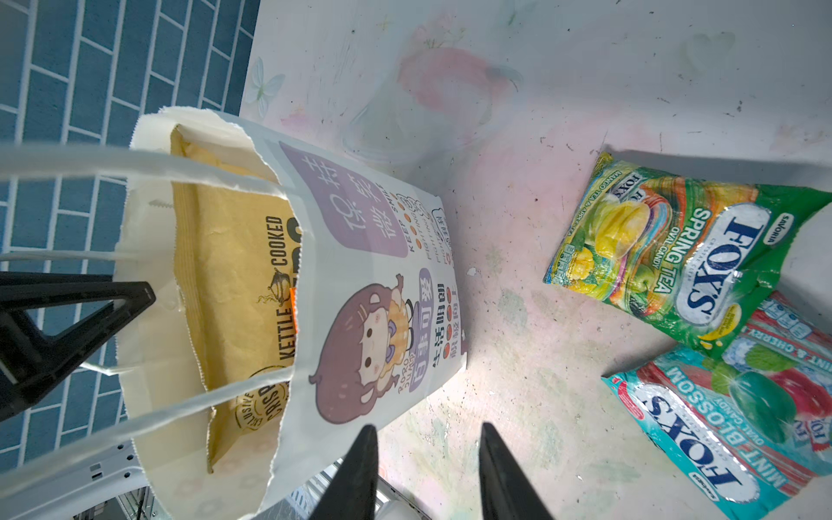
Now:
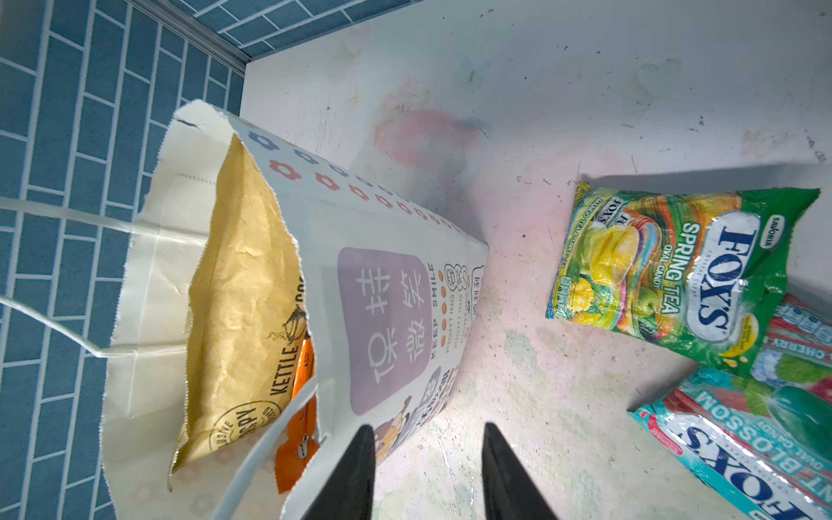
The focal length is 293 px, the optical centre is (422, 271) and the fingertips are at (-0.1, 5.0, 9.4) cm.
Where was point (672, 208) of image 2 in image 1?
[689, 191]
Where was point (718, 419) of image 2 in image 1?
[682, 392]
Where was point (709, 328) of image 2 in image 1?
[695, 312]
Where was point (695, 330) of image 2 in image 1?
[681, 312]
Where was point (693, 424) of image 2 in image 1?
[659, 394]
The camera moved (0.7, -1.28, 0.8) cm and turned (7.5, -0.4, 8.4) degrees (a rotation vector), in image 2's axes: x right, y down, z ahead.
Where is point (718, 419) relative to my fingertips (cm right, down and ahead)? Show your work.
Same point in image 1: (682, 392)
Lens distortion: small
Without the rotation = (682, 392) rotated by (-7.5, 0.4, -8.4) degrees = (720, 397)
Parallax in y = 397 − 419 = -22 px
Pixels from centre = 397 − 271 = 126 px
Depth = (focal length × move down − pixels from centre × move ahead) / parallax = (293 × (-1.28) − 126 × 0.8) / (-22) = (-375.04 − 100.8) / (-22) = -475.84 / (-22) = 21.6 cm
Right of the camera ≈ 21.9 cm
Down from the camera ≈ 10.2 cm
From the fingertips = (right, down, depth) − fingertips = (21.9, 10.2, 21.6) − (-0.1, 5.0, 9.4) = (22.0, 5.2, 12.2) cm
Would closing now pinch that exact spot? no
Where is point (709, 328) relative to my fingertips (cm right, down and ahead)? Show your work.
Same point in image 1: (695, 312)
Lens distortion: small
Without the rotation = (695, 312) rotated by (-7.5, 0.4, -8.4) degrees = (710, 310)
Parallax in y = 310 − 328 = -18 px
Pixels from centre = 310 − 271 = 39 px
Depth = (focal length × move down − pixels from centre × move ahead) / parallax = (293 × (-1.28) − 39 × 0.8) / (-18) = (-375.04 − 31.2) / (-18) = -406.24 / (-18) = 22.6 cm
Right of the camera ≈ 22.2 cm
Down from the camera ≈ 4.0 cm
From the fingertips = (right, down, depth) − fingertips = (22.2, 4.0, 22.6) − (-0.1, 5.0, 9.4) = (22.3, -1.0, 13.2) cm
Would closing now pinch that exact spot? no
